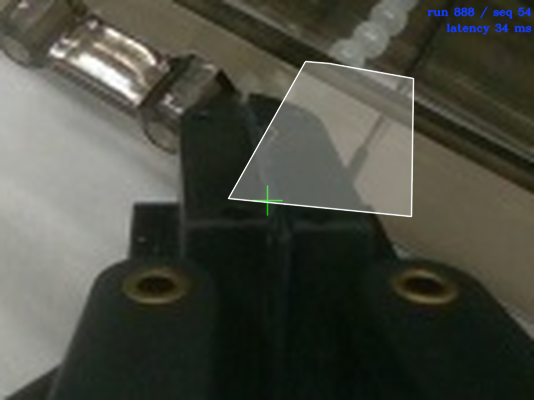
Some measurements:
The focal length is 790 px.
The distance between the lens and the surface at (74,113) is 6.2 in.
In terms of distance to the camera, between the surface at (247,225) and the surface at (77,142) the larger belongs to the surface at (77,142).
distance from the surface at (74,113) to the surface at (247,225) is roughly 3.6 in
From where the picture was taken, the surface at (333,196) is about 3.2 in away.
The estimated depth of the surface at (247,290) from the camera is 3.0 in.
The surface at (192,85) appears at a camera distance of 3.8 in.
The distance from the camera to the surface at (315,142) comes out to 3.5 in.
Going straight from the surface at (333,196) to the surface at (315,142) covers 0.4 in.
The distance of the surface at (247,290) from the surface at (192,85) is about 1.2 in.
